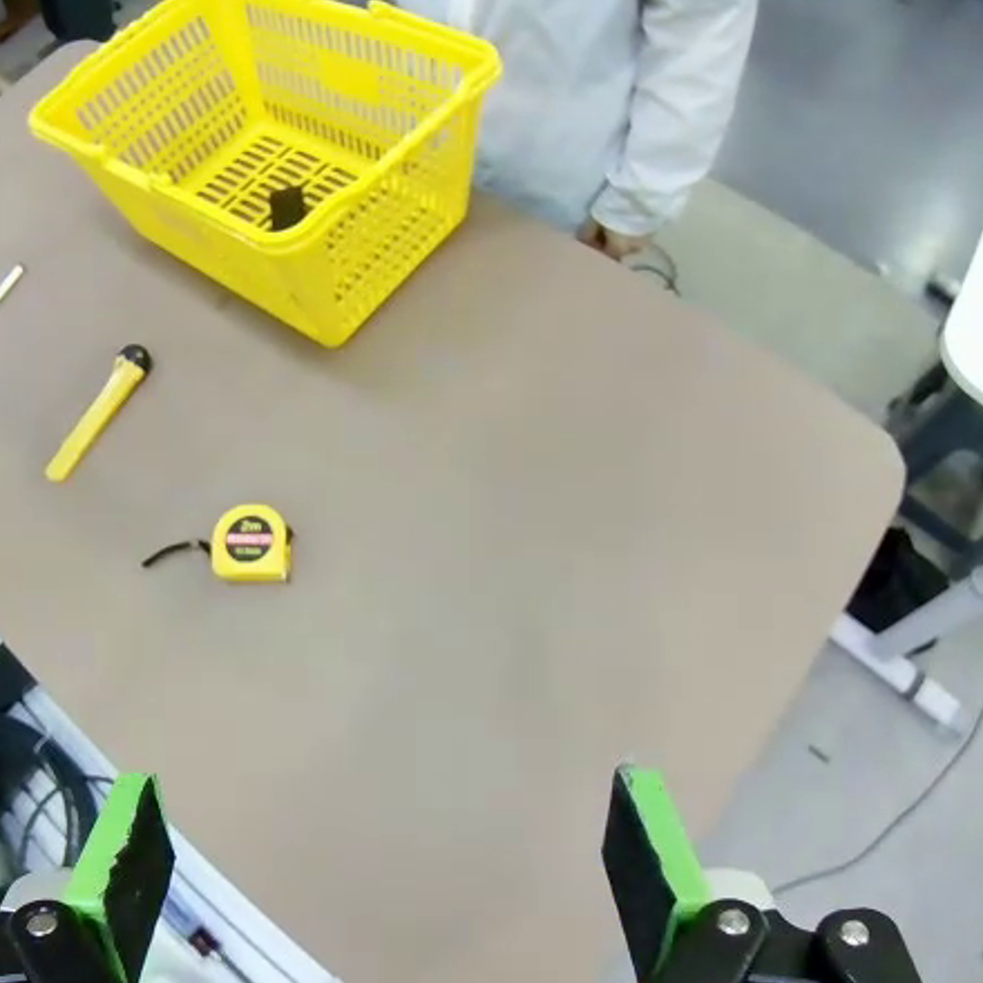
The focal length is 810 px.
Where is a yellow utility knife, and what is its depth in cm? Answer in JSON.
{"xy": [135, 365], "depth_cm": 69.8}
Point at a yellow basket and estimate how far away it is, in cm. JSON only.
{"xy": [237, 97], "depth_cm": 75.5}
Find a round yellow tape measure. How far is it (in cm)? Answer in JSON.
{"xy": [249, 546], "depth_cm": 61.0}
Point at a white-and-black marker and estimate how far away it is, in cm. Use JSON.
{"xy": [1, 293], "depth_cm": 77.7}
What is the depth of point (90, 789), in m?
0.727
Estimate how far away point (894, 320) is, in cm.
163.4
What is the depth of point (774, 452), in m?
0.594
